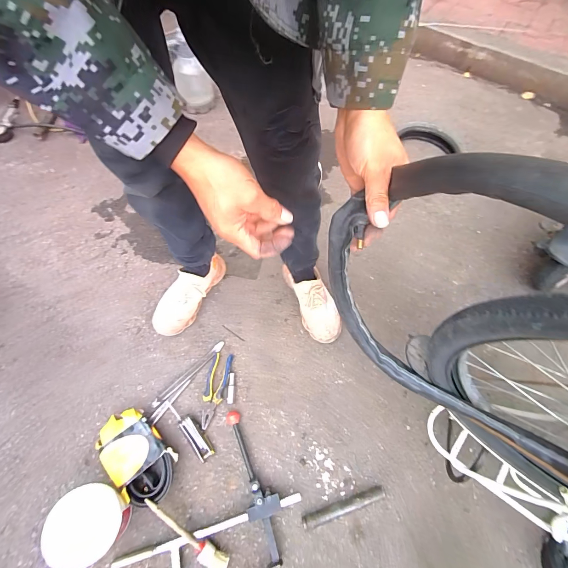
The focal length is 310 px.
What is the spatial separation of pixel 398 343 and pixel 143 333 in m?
0.74

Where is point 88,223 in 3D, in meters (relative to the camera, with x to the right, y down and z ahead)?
(-0.672, -0.209, 1.048)

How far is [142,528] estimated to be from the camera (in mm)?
661

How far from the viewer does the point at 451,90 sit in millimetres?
1552

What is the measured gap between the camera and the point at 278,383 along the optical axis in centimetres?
82.9

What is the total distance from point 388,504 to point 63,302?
40.52 inches

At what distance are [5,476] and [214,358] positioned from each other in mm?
518

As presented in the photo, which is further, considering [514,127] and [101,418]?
[514,127]

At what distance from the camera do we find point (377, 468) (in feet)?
2.44

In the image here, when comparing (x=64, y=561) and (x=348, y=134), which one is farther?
(x=64, y=561)

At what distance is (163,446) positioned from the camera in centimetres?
69.8

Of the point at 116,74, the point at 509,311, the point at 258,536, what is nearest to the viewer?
the point at 116,74

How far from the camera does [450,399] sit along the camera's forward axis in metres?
0.49

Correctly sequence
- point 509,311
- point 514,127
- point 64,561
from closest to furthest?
point 509,311 → point 64,561 → point 514,127

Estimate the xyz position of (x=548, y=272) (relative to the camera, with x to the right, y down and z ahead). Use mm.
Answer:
(756, -33, 872)

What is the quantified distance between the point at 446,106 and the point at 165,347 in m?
1.66

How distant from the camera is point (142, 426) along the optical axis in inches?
27.87

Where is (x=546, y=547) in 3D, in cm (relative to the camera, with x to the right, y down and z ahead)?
(57.3, 57.5, 66.7)

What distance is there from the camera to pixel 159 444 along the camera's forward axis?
2.296 ft

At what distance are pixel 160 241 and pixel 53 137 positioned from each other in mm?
701

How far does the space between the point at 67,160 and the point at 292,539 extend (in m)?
1.43

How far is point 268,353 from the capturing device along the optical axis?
87.1 centimetres
